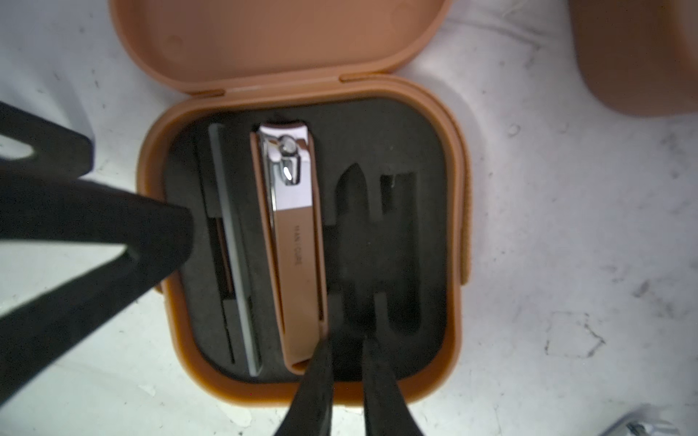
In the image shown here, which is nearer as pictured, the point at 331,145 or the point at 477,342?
the point at 331,145

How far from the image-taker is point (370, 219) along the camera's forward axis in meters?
0.09

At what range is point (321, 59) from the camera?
80 millimetres

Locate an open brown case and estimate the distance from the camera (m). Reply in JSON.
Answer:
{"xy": [265, 393], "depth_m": 0.098}

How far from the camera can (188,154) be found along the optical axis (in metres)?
0.08

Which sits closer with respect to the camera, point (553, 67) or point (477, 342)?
point (553, 67)

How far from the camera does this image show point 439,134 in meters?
0.08

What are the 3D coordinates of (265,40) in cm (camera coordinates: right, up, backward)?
(-2.6, 5.3, -8.1)

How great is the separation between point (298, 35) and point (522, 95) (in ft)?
0.26

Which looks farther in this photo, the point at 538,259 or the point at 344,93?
the point at 538,259

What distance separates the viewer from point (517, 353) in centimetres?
10.4

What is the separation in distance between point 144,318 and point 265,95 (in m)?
0.11

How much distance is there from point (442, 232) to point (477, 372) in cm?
6.9

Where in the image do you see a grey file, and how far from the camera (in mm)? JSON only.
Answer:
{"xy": [233, 246], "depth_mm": 88}

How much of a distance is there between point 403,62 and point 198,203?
3.20 inches

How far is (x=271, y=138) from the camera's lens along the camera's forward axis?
0.08 meters

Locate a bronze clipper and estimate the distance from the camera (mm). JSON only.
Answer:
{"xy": [299, 246], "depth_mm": 83}

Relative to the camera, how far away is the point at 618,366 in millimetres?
101

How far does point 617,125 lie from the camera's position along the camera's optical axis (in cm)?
8.5

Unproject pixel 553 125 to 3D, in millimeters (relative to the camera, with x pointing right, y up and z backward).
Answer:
(74, 29, -87)
